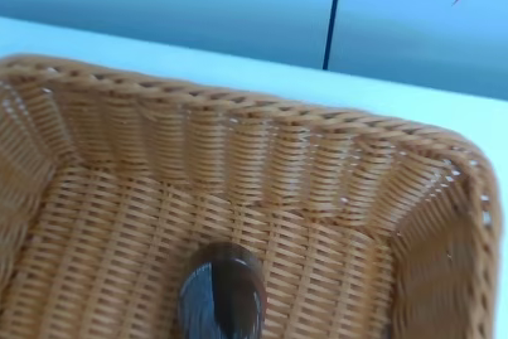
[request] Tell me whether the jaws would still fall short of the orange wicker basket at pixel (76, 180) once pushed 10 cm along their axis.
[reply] Yes
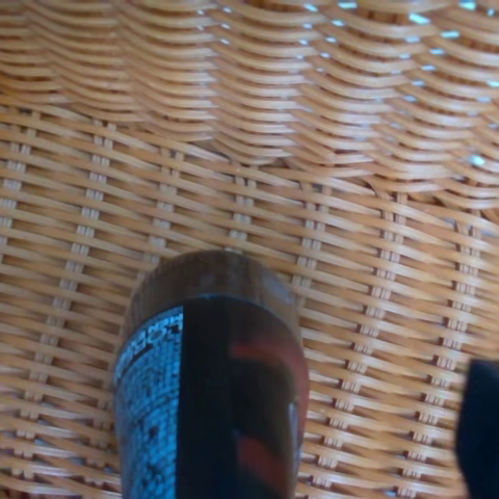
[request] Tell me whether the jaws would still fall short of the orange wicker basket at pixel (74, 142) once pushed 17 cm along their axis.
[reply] No
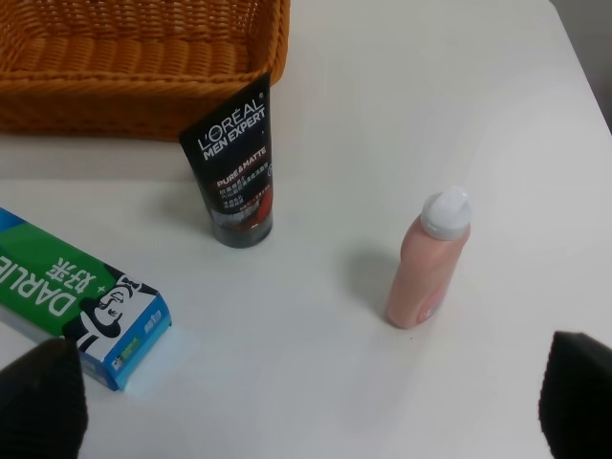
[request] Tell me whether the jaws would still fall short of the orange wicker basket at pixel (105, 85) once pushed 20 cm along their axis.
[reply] Yes
